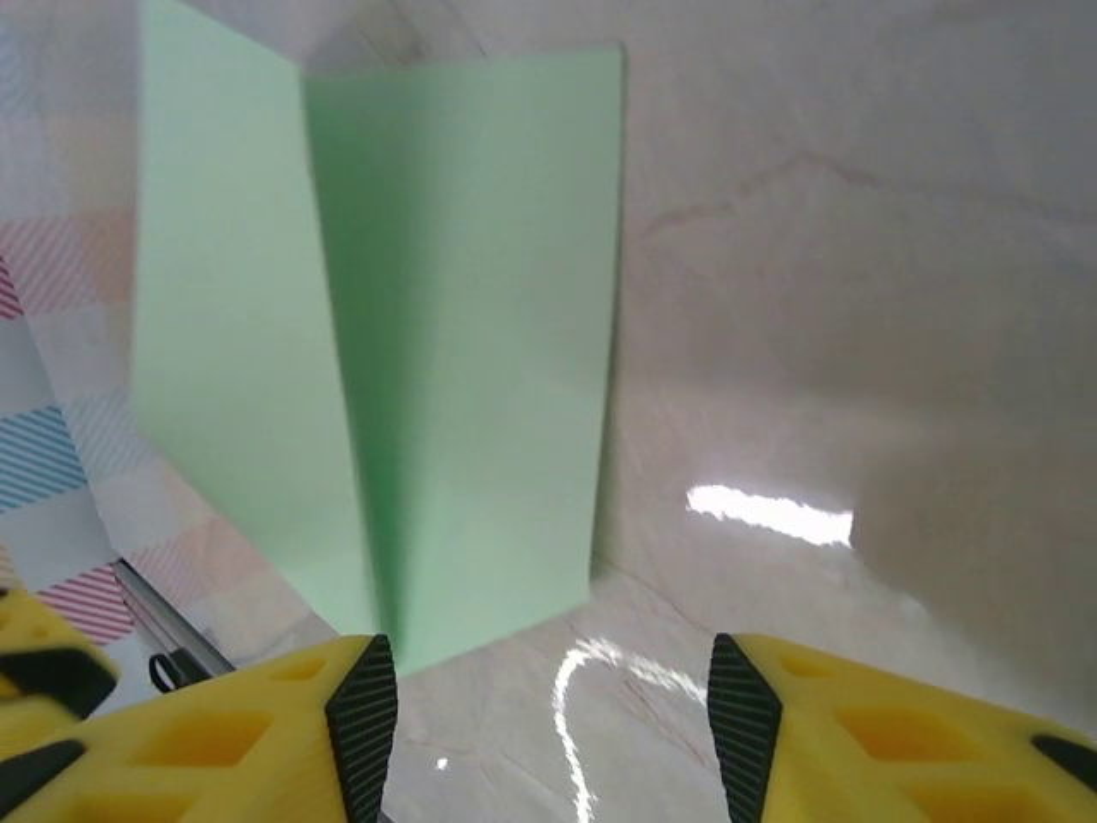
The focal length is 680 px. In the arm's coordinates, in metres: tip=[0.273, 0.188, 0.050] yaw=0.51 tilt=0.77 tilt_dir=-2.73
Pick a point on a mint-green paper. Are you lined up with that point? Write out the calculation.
Mint-green paper: at (379, 252)
Spot straight below the gripper: (707, 549)
Error right in the picture ≈ -0.094 m
Error up in the picture ≈ 0.042 m
Picture right, in the arm's axes = (cos(yaw), sin(yaw)) = (cos(0.51), sin(0.51)) = (0.873, 0.488)
Picture up, in the arm's axes = (-sin(yaw), cos(yaw)) = (-0.488, 0.873)
Move = error right × picture right + error up × picture up = -0.094 × (0.873, 0.488) + 0.042 × (-0.488, 0.873) = (-0.103, -0.009) m
Goal = tip + move = (0.273, 0.188) + (-0.103, -0.009) = (0.170, 0.179) m
Distance to move = √((-0.103)² + (-0.009)²) = 0.103 m
Lined up (within 0.02 m)? 0.103 ≥ 0.02, so no
